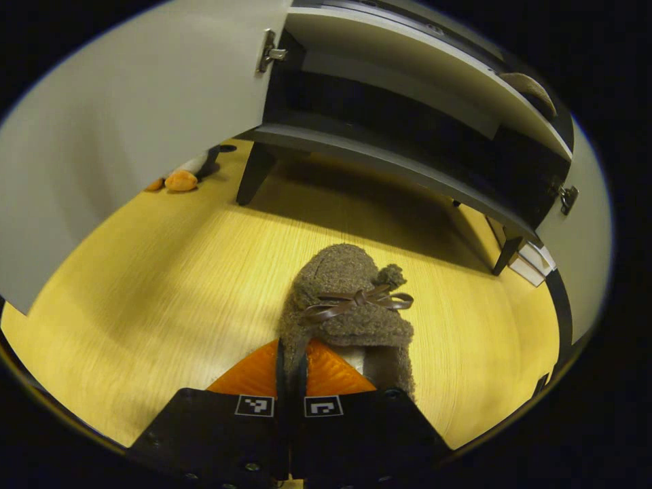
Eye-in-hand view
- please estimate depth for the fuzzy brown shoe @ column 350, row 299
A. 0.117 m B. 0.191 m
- A
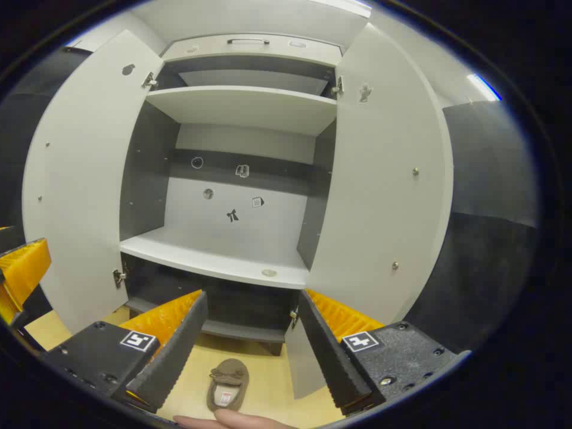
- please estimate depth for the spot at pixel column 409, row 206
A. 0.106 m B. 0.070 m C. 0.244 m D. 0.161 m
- D
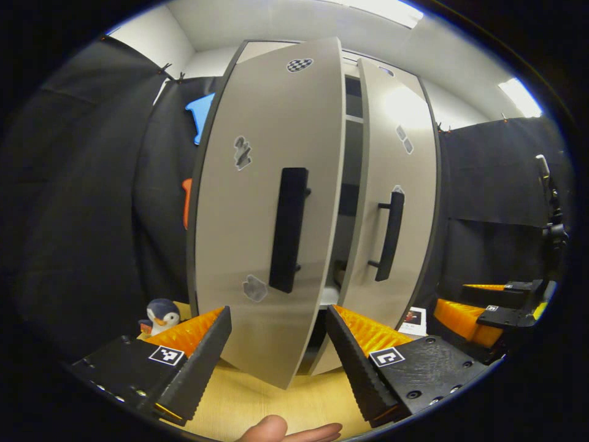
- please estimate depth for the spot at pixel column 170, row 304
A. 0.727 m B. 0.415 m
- B
